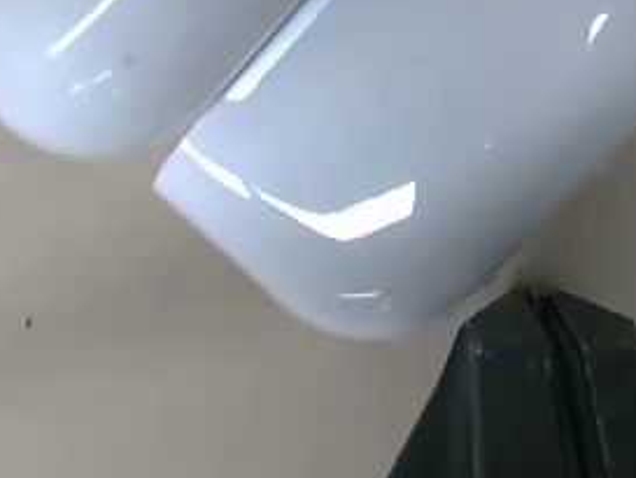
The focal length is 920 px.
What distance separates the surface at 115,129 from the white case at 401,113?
2.3 centimetres.
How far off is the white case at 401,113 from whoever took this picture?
7.5 centimetres.
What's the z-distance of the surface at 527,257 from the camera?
9.1 centimetres.
